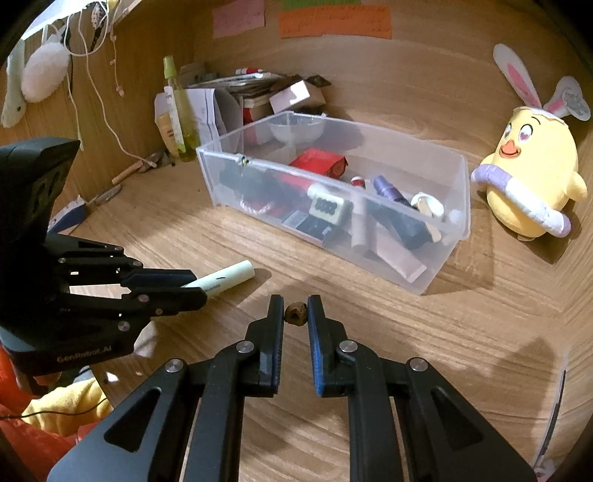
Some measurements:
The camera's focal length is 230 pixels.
**Question:** Which has the lower depth value, the spot at pixel column 446, row 130 or the spot at pixel column 152, row 299?
**Answer:** spot at pixel column 152, row 299

**Question:** Distance, the spot at pixel column 152, row 299 to the spot at pixel column 159, row 80, in centimetres?
**Answer:** 52.4

**Question:** how much deeper in the frame is the spot at pixel column 192, row 81 than the spot at pixel column 196, row 208
(in centimetres)
**Answer:** 9.7

**Question:** Can you tell how far the spot at pixel column 450, row 197 is from the camera, in centimetres?
**Answer:** 22.1

**Question:** Farther one, the spot at pixel column 233, row 170 or the spot at pixel column 159, row 80?
**Answer:** spot at pixel column 159, row 80

**Question:** Tell me how far it is between the spot at pixel column 192, row 81 and the spot at pixel column 196, row 208. (in centimetres)
**Answer:** 34.2

